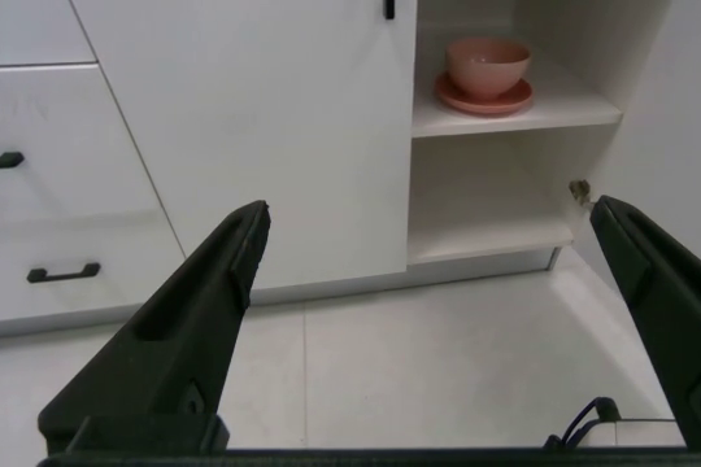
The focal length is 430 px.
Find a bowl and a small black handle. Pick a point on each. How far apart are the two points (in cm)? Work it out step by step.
Bowl: at (484, 78), depth ~ 66.2 cm
Small black handle: at (8, 161), depth ~ 53.3 cm
Gap in the image plane ~ 64.4 cm
Depth gap = 66.2 - 53.3 = 12.9 cm
Distance = sqrt(gap in the image plane**2 + depth gap**2) = sqrt(64.4**2 + 12.9**2) = 65.7 cm
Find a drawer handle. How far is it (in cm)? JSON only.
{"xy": [36, 276], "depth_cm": 65.9}
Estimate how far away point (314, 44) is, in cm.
51.8
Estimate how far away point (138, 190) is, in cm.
60.4
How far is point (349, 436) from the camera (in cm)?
67.9
